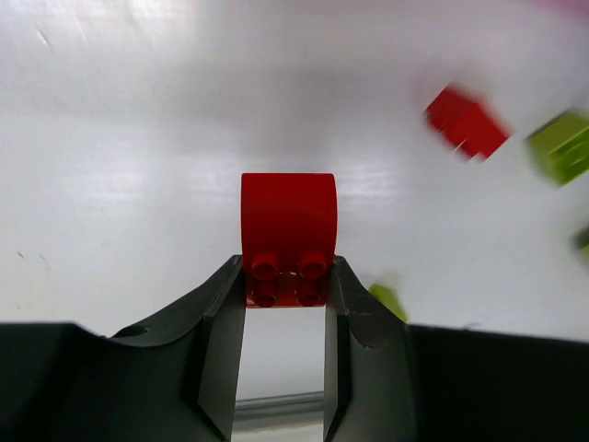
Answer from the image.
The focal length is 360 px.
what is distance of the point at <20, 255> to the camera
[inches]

The camera is 8.4in from the point at <20, 255>.

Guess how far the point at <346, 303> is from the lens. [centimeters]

Its depth is about 9.2cm.

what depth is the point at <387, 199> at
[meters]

Roughly 0.235m from the viewpoint.

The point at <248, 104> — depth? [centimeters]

18.9cm.

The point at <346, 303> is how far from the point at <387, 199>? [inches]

That's roughly 6.1in.

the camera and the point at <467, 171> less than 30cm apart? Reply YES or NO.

YES

